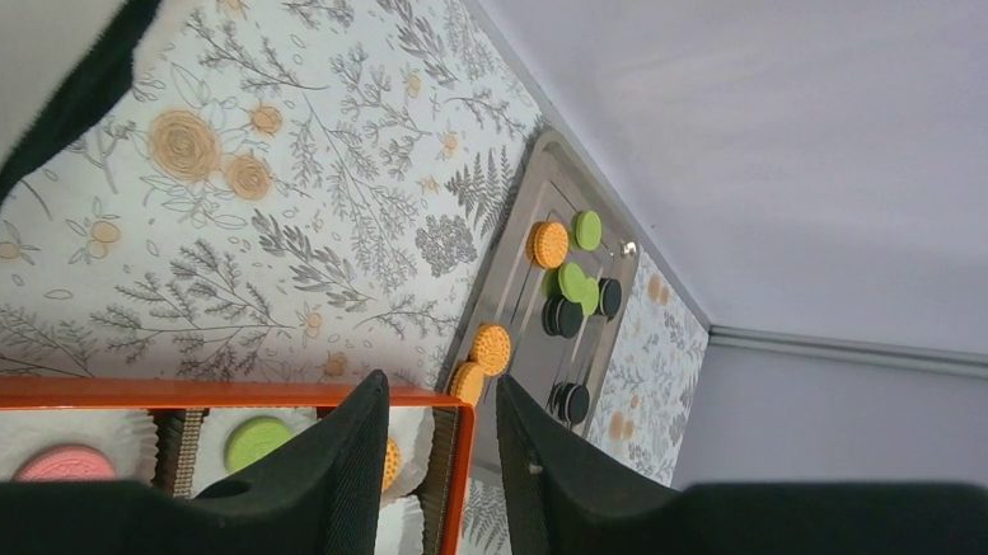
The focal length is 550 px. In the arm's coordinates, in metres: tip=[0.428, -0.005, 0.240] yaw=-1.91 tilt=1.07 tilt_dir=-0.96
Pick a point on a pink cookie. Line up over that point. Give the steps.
Pink cookie: at (69, 462)
Going straight down, the gripper lands at: (150, 320)
Gap right in the picture ≈ -0.044 m
Gap up in the picture ≈ -0.068 m
Picture right, in the arm's axes = (cos(yaw), sin(yaw)) = (cos(-1.91), sin(-1.91)) = (-0.333, -0.943)
Picture up, in the arm's axes = (-sin(yaw), cos(yaw)) = (0.943, -0.333)
Move = gap right · picture right + gap up · picture up = -0.044 · (-0.333, -0.943) + (-0.068) · (0.943, -0.333) = (-0.049, 0.064) m
Target = tip + move = (0.428, -0.005) + (-0.049, 0.064) = (0.379, 0.059) m
Length of the move = √((-0.049)² + 0.064²) = 0.081 m
Lined up to begin with (within 0.02 m)? 0.081 ≥ 0.02, so no
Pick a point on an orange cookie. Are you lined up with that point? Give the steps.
Orange cookie: at (491, 346)
Going straight down, the gripper lands at: (150, 320)
Gap right in the picture ≈ 0.284 m
Gap up in the picture ≈ -0.043 m
Picture right, in the arm's axes = (cos(yaw), sin(yaw)) = (cos(-1.91), sin(-1.91)) = (-0.333, -0.943)
Picture up, in the arm's axes = (-sin(yaw), cos(yaw)) = (0.943, -0.333)
Move = gap right · picture right + gap up · picture up = 0.284 · (-0.333, -0.943) + (-0.043) · (0.943, -0.333) = (-0.135, -0.253) m
Target = tip + move = (0.428, -0.005) + (-0.135, -0.253) = (0.293, -0.258) m
Length of the move = √((-0.135)² + (-0.253)²) = 0.287 m
Lined up (within 0.02 m)? 0.287 ≥ 0.02, so no
